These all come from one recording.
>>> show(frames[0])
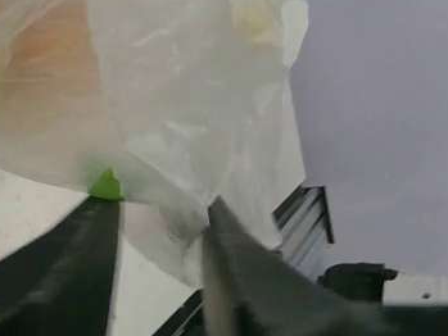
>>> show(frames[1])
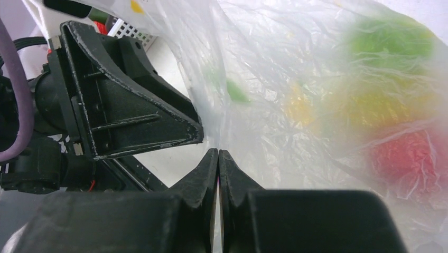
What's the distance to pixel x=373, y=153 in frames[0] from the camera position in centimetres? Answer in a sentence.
The range from the camera to pixel x=373, y=153 in frames[0] is 80.6 cm.
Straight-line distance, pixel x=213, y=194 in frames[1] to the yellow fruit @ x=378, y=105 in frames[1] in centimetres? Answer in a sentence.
The 3D distance between pixel x=213, y=194 in frames[1] and the yellow fruit @ x=378, y=105 in frames[1] comes to 27.8 cm.
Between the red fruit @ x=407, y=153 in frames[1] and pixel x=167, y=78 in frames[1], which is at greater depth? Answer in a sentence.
Of the two, the red fruit @ x=407, y=153 in frames[1] and pixel x=167, y=78 in frames[1], the farther is pixel x=167, y=78 in frames[1].
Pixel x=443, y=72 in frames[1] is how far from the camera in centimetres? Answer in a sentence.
Pixel x=443, y=72 in frames[1] is at a depth of 25.9 cm.
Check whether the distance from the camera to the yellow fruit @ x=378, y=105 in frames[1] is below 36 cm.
yes
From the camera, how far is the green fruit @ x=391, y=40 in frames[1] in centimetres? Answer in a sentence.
The camera is separated from the green fruit @ x=391, y=40 in frames[1] by 29.1 cm.
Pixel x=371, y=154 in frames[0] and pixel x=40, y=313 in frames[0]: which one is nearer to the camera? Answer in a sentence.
Comparing how far pixel x=371, y=154 in frames[0] and pixel x=40, y=313 in frames[0] are from the camera, the nearer is pixel x=40, y=313 in frames[0].
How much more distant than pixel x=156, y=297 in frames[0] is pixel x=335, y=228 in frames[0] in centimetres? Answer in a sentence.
The offset in depth of pixel x=335, y=228 in frames[0] relative to pixel x=156, y=297 in frames[0] is 40.6 cm.
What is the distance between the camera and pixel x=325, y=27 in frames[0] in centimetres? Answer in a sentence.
The distance from the camera to pixel x=325, y=27 in frames[0] comes out to 78.1 cm.
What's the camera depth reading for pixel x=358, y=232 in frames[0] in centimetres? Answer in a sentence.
The scene depth at pixel x=358, y=232 in frames[0] is 85.1 cm.
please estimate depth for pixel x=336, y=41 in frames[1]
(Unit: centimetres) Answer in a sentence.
The distance between the lens and pixel x=336, y=41 in frames[1] is 32.1 cm.
